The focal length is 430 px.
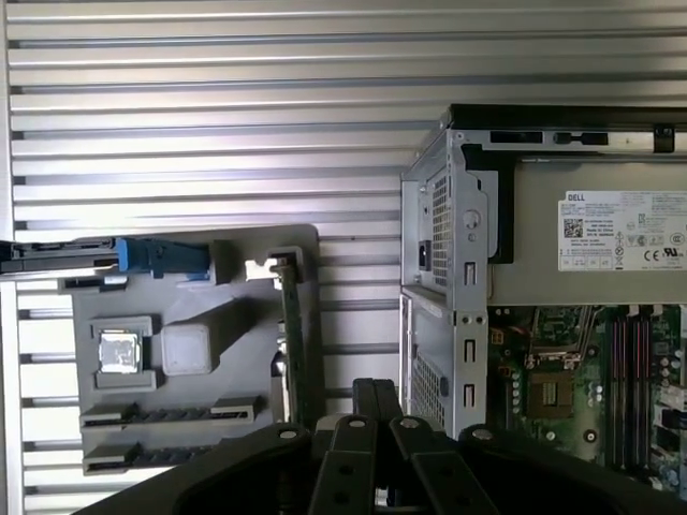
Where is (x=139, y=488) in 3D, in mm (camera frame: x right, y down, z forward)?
(-41, 45, 83)

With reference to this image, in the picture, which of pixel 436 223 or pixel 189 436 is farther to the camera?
pixel 189 436

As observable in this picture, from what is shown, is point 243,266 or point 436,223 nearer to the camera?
point 436,223

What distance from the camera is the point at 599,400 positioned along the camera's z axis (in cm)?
36.9

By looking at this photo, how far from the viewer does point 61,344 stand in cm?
37.5

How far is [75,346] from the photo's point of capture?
369mm

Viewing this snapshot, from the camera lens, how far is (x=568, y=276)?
8.75 inches

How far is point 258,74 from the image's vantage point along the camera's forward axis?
14.61 inches

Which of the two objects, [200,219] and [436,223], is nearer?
[436,223]

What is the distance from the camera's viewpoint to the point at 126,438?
1.210ft

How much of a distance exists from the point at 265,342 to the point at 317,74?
0.239 m

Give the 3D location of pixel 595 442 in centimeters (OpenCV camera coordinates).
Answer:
(22.2, 16.0, 37.1)

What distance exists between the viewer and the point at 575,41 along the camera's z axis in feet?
1.213

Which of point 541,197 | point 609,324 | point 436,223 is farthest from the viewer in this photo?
point 609,324

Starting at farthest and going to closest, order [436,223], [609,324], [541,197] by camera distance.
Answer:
[609,324] > [436,223] > [541,197]

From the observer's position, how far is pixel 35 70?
0.371m

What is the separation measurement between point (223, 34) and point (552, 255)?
327mm

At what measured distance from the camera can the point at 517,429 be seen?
14.62 inches

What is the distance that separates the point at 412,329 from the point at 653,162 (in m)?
0.178

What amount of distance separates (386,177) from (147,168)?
0.695 feet

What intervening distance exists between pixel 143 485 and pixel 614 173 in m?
0.247

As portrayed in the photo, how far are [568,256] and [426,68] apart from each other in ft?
0.752

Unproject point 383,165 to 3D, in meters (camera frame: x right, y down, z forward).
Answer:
(0.035, -0.085, 0.374)
